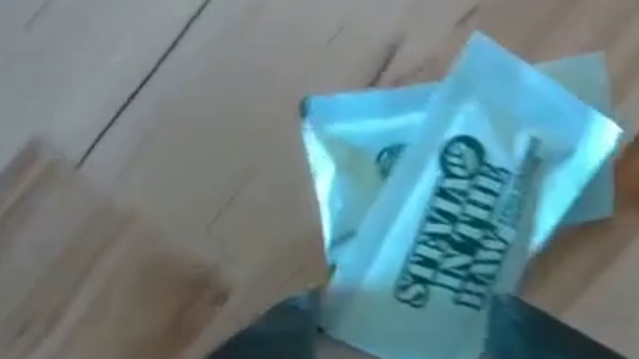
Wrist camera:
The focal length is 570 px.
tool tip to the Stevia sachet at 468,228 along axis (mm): 7
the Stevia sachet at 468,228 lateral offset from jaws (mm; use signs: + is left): -11
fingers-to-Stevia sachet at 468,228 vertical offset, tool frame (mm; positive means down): -17
